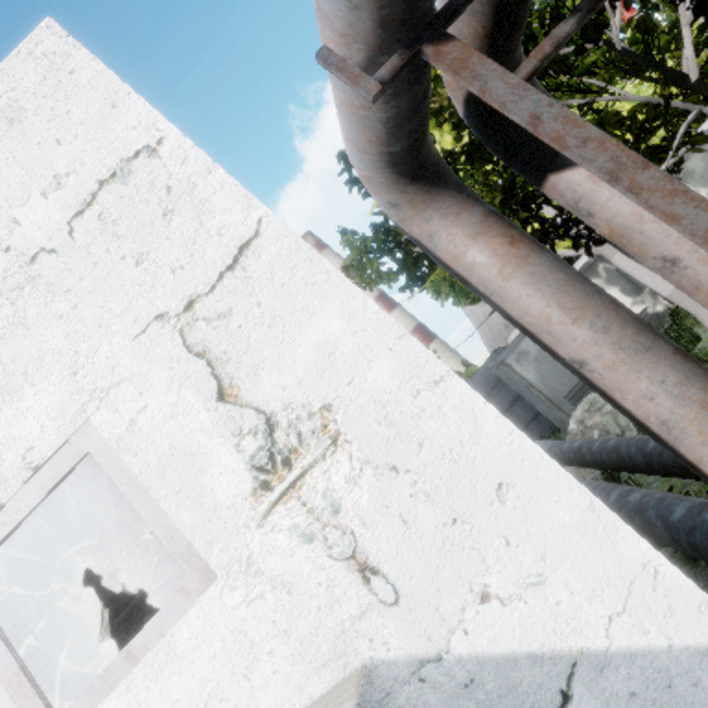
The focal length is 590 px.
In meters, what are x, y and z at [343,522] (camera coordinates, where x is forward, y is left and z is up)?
(3.61, 0.08, -0.97)

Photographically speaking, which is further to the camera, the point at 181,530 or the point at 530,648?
the point at 181,530

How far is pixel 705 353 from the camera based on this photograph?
48.7 feet

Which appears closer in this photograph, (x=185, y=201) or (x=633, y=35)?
(x=185, y=201)

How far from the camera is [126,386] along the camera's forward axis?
12.6 feet

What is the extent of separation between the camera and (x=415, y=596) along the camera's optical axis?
3526 mm

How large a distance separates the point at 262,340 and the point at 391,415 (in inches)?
37.2

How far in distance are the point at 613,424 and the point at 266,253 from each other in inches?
568

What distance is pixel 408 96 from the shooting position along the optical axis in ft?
10.3

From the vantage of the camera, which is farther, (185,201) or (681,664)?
(185,201)

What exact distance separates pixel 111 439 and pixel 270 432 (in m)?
1.06

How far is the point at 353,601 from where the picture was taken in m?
3.55

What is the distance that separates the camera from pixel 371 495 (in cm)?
362

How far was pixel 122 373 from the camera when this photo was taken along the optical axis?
3.86m

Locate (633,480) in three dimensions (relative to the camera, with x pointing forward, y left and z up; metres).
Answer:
(12.40, -5.30, -2.34)

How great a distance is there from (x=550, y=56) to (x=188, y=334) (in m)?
2.64

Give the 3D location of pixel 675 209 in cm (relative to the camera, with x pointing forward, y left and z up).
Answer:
(247, -128, 60)

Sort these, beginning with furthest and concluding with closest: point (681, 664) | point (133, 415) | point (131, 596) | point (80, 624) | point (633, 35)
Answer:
point (131, 596) → point (80, 624) → point (633, 35) → point (133, 415) → point (681, 664)

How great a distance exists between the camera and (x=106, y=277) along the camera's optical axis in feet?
13.1

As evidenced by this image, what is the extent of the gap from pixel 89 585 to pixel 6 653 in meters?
12.9

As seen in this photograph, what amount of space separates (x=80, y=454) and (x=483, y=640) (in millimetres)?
2664

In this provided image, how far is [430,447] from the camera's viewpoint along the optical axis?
3636 millimetres

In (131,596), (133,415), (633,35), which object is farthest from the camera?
(131,596)
